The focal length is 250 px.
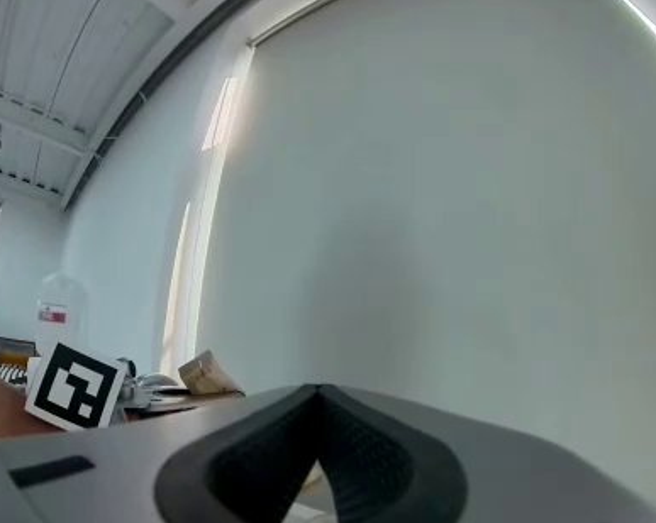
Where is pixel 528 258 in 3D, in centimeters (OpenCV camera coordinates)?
(37.4, -0.4, 41.3)

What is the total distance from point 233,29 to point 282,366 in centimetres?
160.0

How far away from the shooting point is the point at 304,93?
808 mm

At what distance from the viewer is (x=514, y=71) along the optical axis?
0.48 metres

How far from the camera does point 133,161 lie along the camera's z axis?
46.49 inches

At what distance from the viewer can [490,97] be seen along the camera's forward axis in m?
0.50

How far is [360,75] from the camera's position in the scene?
708 mm

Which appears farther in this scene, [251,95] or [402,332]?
[251,95]

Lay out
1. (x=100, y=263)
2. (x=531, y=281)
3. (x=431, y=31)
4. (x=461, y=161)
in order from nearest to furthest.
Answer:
(x=531, y=281) → (x=461, y=161) → (x=431, y=31) → (x=100, y=263)

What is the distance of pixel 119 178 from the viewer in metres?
1.28

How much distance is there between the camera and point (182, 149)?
31.50 inches

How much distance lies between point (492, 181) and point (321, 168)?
1.410ft

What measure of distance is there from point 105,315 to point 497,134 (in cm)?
151.9

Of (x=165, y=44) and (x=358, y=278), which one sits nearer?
(x=358, y=278)

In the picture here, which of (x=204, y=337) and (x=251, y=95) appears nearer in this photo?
(x=204, y=337)

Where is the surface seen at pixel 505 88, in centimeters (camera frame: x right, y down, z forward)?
(44.3, -42.1, 48.6)

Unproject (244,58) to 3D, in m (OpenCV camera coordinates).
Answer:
(-0.426, -1.060, 1.080)

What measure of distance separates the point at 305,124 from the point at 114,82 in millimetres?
2071

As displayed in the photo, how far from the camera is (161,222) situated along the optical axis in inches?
28.98

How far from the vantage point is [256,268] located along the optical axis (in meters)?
0.70

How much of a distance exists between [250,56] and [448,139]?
1207mm

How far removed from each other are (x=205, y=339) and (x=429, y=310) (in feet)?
2.08

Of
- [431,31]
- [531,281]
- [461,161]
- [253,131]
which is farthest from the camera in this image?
[253,131]
